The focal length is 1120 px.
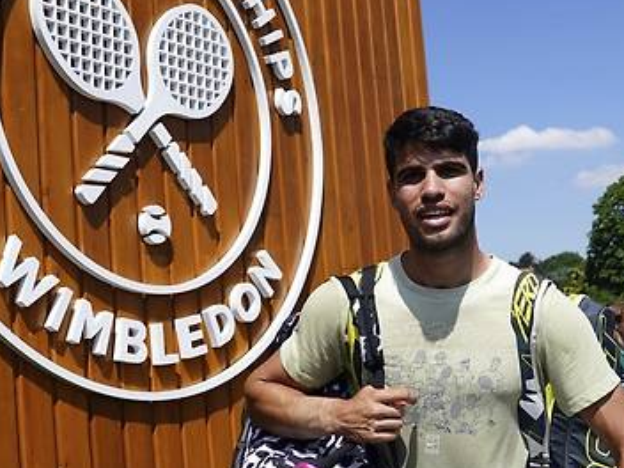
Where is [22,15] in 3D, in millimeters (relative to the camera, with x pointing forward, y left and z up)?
(3646, 953, 720)

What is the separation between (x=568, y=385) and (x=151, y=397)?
2.00 m

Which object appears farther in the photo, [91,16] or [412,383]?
[91,16]

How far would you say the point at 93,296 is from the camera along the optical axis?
3.73 metres

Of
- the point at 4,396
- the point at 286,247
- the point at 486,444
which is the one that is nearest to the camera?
the point at 486,444

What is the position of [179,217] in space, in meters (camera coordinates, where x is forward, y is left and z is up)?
(4.15, 0.49, 0.06)

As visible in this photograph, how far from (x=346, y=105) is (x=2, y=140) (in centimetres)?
209

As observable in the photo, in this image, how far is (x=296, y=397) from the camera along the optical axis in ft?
7.64

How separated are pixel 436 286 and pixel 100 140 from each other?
1900 millimetres

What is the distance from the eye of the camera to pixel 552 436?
90.3 inches

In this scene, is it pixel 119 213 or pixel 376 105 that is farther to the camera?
pixel 376 105

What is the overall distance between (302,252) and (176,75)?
1.01 meters

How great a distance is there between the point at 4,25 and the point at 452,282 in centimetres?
198

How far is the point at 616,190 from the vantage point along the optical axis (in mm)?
40589

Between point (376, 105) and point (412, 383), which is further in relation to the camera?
point (376, 105)

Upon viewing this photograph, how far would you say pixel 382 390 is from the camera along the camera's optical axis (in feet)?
7.15

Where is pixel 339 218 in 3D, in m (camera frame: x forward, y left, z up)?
(5.06, -0.12, 0.07)

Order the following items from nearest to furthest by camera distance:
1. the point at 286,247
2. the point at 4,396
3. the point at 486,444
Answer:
the point at 486,444 → the point at 4,396 → the point at 286,247

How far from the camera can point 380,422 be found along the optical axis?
2.16 m

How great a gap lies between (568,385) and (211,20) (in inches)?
103

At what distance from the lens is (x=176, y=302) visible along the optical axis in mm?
4054

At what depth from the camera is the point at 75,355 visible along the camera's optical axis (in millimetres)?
3656

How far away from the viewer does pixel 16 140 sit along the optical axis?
3.57 metres
